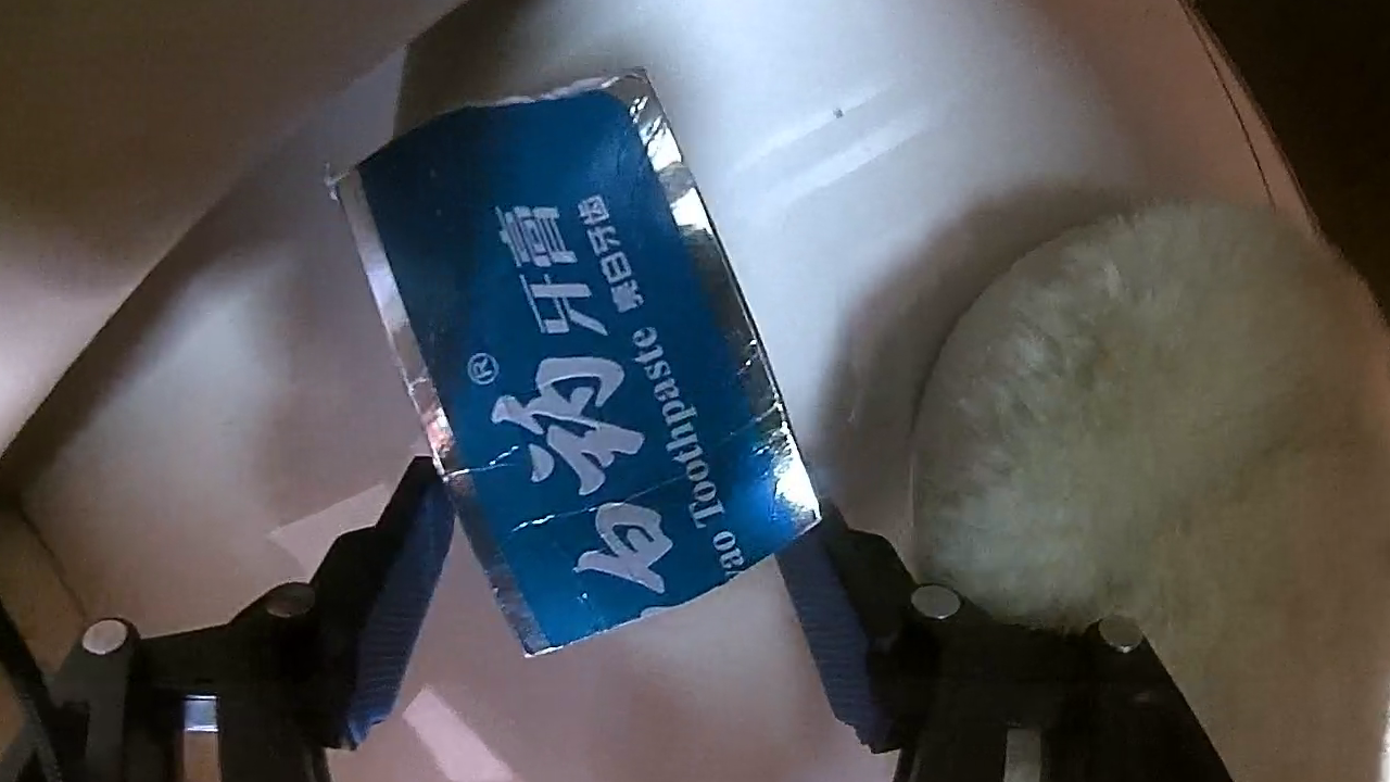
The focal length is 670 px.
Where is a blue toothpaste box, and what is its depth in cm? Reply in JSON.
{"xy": [583, 368], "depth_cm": 9.0}
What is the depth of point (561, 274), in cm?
9.1
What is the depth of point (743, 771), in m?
0.12
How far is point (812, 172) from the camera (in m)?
0.12
